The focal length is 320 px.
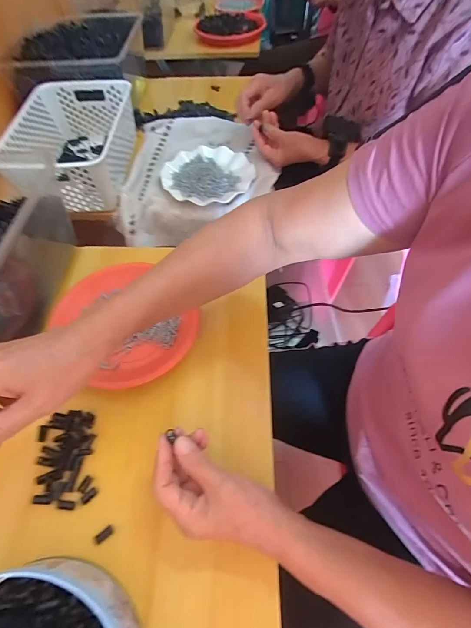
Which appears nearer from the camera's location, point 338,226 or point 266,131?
point 338,226

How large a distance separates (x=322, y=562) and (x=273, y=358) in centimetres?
32.0

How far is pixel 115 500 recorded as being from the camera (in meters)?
0.335

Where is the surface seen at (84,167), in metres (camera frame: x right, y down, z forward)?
(-0.258, -0.249, 0.555)

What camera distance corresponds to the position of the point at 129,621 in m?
0.261

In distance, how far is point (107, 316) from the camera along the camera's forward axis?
28.4 cm

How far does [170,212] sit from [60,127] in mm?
380

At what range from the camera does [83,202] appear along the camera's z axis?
62.3 centimetres

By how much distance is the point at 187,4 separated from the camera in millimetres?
1362

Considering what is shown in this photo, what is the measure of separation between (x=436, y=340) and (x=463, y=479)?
0.095 meters

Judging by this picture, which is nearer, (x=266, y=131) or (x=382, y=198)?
(x=382, y=198)

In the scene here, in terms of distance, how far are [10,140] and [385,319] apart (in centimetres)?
77.0

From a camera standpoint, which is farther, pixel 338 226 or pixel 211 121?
pixel 211 121

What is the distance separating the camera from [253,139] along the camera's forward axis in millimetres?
747

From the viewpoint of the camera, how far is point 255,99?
0.694 metres

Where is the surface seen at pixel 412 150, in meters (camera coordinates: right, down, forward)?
(0.125, -0.115, 0.236)

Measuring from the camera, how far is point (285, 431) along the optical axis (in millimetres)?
534

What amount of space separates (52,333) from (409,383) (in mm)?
306

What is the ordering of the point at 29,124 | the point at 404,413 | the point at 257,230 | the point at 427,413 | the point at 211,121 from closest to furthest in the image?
the point at 427,413 < the point at 404,413 < the point at 257,230 < the point at 29,124 < the point at 211,121

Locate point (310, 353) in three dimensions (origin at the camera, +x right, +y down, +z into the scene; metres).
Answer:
(0.132, 0.071, 0.569)

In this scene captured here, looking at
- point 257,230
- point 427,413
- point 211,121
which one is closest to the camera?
point 427,413

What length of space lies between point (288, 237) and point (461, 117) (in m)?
0.160

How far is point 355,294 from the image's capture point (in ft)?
3.246
